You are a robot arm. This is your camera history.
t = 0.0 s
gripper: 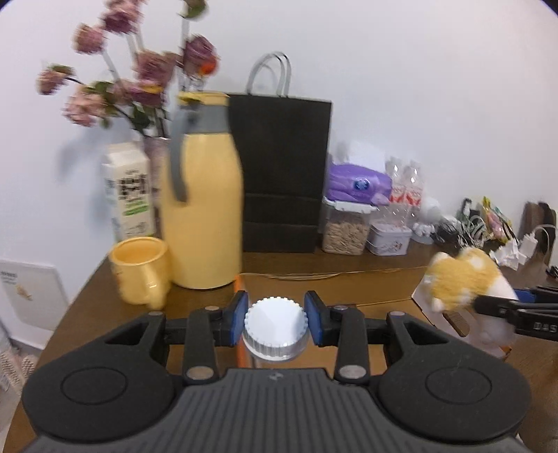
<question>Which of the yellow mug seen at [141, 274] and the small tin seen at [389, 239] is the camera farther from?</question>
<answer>The small tin</answer>
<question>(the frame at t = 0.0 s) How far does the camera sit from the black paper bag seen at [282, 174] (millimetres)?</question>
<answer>509 mm</answer>
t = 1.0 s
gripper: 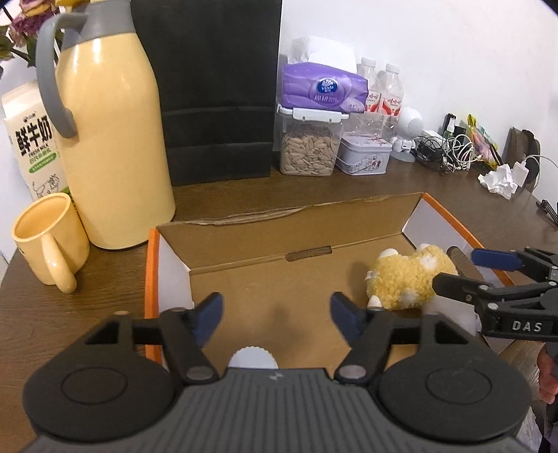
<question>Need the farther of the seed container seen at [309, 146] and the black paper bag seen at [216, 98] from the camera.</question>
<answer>The seed container</answer>
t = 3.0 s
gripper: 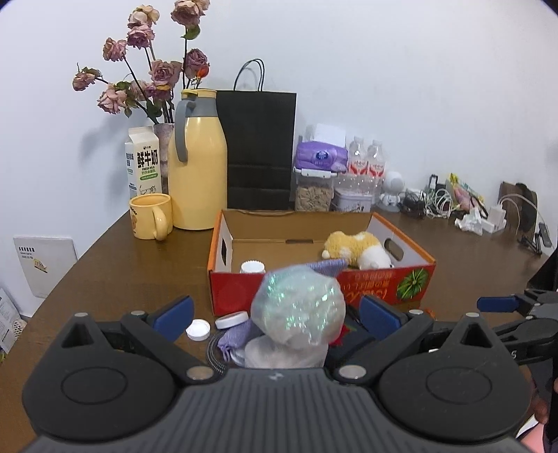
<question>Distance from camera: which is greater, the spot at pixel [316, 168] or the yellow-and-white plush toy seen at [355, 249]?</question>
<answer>The spot at pixel [316, 168]</answer>
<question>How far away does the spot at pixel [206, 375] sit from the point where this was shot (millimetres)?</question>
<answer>59 mm</answer>
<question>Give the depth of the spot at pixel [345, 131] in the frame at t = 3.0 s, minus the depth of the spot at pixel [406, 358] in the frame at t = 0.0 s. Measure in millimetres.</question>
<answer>637 mm</answer>
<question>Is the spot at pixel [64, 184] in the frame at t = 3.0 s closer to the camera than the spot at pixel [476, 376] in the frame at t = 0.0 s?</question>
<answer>No</answer>
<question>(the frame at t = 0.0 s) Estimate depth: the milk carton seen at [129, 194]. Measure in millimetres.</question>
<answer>418 mm</answer>
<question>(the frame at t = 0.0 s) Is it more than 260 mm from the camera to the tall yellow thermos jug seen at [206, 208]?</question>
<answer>Yes</answer>
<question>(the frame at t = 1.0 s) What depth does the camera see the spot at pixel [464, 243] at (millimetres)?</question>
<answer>249 mm</answer>
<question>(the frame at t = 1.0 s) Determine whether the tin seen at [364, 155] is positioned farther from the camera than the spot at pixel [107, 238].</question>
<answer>Yes</answer>
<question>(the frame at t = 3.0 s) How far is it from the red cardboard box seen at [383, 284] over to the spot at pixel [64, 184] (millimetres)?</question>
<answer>1021 mm</answer>
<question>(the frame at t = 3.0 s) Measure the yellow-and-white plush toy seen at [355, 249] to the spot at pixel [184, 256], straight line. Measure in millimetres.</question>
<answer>307 mm</answer>
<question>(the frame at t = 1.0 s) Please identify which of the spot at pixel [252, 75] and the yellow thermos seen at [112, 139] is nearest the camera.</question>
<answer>The yellow thermos seen at [112, 139]</answer>
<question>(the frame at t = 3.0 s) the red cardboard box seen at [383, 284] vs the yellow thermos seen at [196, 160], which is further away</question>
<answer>The yellow thermos</answer>
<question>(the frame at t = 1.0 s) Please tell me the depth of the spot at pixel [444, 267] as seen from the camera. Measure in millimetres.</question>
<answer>221 mm</answer>
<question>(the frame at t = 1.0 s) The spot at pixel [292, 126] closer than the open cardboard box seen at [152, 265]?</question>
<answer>No</answer>
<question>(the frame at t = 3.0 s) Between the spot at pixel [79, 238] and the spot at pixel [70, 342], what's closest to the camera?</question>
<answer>The spot at pixel [70, 342]</answer>
